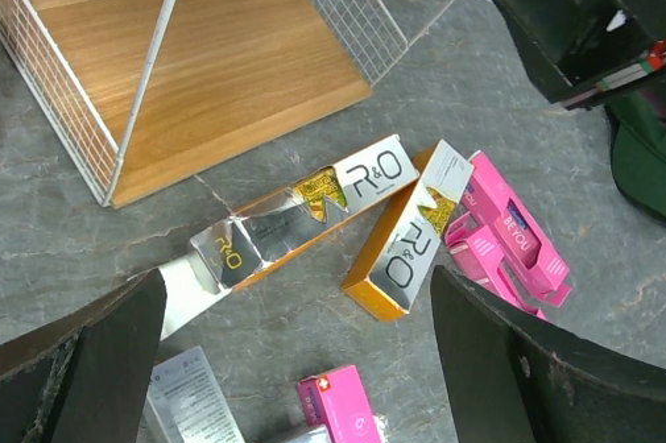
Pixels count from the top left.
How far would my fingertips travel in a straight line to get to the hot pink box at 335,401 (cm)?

25.4

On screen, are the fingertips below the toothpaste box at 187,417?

no

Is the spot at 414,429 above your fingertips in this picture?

no

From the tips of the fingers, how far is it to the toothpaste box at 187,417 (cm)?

21.3

